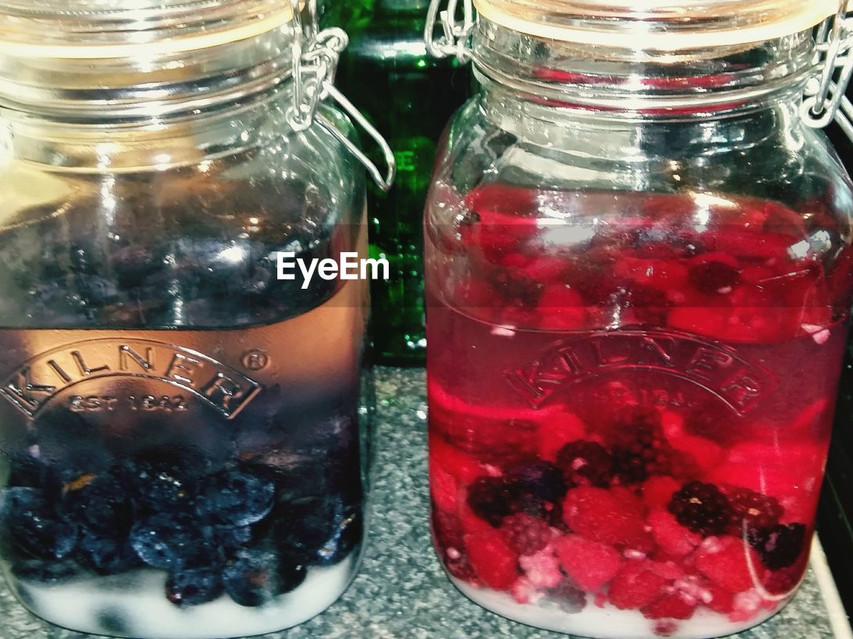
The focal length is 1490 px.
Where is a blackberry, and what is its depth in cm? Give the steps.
Location: (509, 500)
Endpoints: (467, 493), (562, 507)
Size in the image = sqrt((562 - 467)**2 + (507 - 493)**2) = 96 px
Actual size ~ 2.8 cm
Distance = focal length * actual size / size in the image = 1490 * 2.8 / 96 = 43.5 cm
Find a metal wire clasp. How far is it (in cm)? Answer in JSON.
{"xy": [844, 62], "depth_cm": 41.7}
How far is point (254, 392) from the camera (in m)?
0.424
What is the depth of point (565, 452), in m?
0.425
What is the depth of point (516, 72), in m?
0.420
